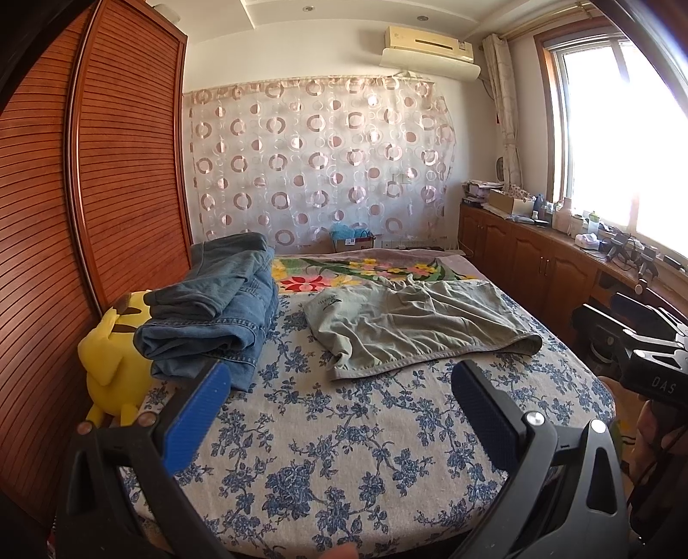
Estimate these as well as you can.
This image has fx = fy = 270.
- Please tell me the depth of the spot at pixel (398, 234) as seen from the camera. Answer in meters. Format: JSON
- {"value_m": 2.25}
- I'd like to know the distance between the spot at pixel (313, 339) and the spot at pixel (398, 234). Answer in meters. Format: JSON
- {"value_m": 1.99}
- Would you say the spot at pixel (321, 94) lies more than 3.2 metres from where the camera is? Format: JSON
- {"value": false}
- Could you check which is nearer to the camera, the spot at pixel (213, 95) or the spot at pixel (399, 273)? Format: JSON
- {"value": "spot at pixel (399, 273)"}
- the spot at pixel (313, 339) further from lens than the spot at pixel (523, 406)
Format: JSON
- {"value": true}
